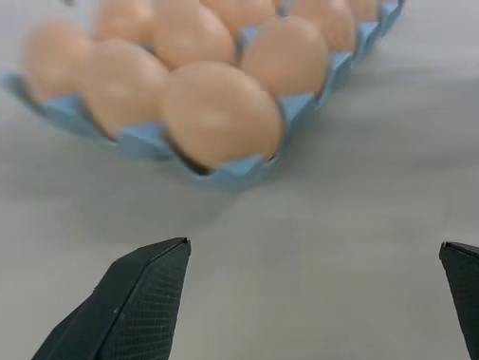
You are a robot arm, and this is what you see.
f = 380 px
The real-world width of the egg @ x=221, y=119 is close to 4.8 cm.
